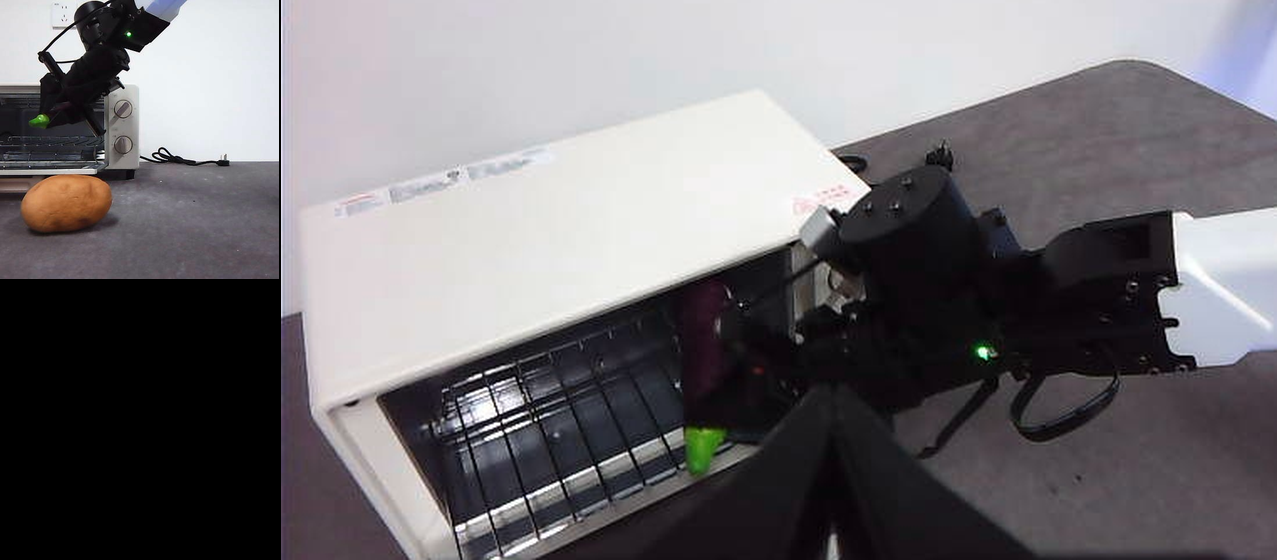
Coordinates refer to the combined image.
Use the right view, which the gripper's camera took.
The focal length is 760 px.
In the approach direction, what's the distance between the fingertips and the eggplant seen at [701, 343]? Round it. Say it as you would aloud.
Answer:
Thirty-nine centimetres
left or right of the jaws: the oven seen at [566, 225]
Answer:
Left
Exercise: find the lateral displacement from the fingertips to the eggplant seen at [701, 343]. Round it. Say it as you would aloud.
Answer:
Ten centimetres left
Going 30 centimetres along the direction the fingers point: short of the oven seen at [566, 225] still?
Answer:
Yes
